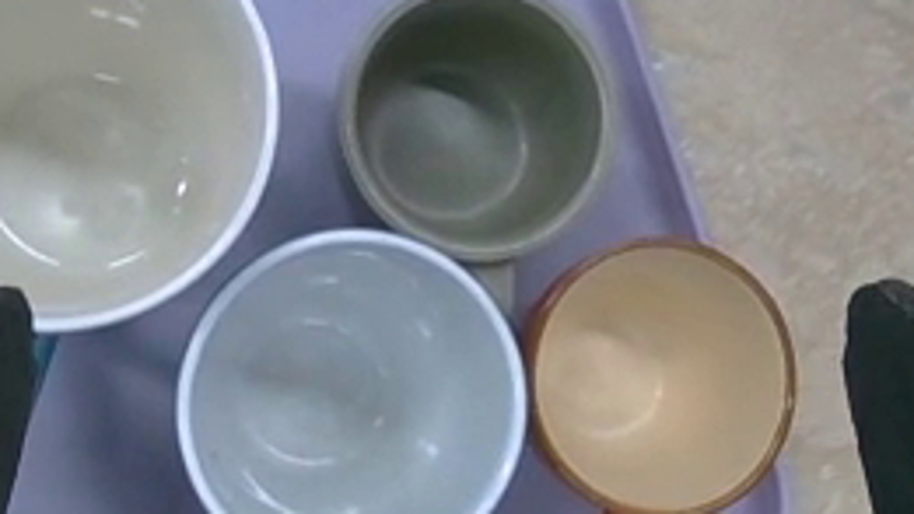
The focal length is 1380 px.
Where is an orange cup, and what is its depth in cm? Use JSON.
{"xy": [660, 361], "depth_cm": 35.7}
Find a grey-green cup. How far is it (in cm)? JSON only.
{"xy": [474, 106], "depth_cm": 36.5}
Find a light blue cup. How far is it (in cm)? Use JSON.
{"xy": [348, 403], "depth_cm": 34.7}
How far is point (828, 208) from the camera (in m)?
0.392
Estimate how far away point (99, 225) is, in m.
0.349
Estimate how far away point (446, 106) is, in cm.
36.4
